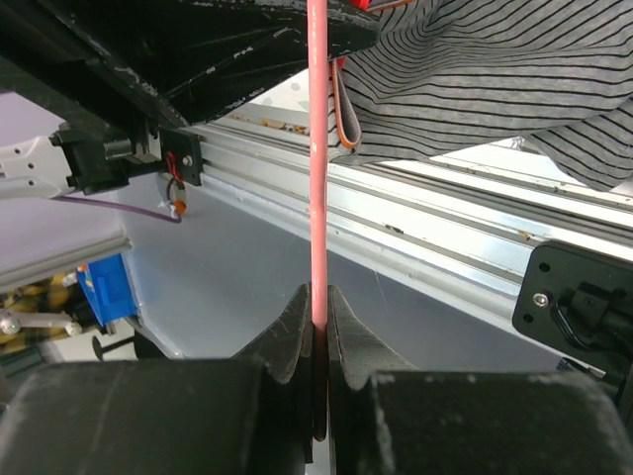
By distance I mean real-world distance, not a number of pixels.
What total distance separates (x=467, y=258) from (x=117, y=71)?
0.253 m

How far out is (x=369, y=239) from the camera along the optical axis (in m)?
0.351

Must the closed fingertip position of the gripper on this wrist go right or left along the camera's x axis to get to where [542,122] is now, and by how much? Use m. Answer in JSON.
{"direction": "right", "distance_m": 0.115}

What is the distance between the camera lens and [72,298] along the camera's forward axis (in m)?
1.387

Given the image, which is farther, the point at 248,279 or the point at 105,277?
the point at 105,277

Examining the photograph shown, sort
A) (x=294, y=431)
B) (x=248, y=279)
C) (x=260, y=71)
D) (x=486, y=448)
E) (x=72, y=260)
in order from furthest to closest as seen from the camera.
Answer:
(x=72, y=260) > (x=248, y=279) > (x=260, y=71) > (x=294, y=431) > (x=486, y=448)

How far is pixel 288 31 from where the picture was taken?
125 millimetres

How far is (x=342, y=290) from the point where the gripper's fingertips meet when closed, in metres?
0.251

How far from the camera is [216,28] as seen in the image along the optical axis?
0.115 metres

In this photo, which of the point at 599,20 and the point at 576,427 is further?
the point at 599,20

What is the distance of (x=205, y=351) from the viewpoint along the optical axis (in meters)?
0.744

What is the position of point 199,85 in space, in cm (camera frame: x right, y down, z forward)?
(-4.5, -5.7, 13.9)

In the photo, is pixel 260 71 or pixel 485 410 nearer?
pixel 485 410

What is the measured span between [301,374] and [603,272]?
0.231 meters

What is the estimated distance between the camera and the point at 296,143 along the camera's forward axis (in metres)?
0.380

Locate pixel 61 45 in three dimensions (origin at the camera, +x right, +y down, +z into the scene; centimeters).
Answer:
(-6.3, -4.8, 9.2)

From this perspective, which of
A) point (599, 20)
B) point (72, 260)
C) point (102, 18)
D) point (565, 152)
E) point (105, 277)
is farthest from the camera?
point (105, 277)

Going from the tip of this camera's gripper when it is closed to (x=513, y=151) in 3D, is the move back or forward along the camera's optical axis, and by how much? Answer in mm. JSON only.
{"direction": "forward", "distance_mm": 94}

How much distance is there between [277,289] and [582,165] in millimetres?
351

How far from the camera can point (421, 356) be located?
1.150 ft

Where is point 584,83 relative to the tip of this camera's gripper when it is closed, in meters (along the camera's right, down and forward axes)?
(0.131, -0.098, 0.042)

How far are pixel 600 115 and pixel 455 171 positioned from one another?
0.093 m

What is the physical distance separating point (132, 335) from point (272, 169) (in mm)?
2375

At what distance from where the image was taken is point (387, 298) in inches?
14.08

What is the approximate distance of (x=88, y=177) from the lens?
1.510ft

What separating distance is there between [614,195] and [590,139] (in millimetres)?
37

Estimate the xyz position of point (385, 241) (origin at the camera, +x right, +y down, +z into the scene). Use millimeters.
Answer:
(53, -1, 339)
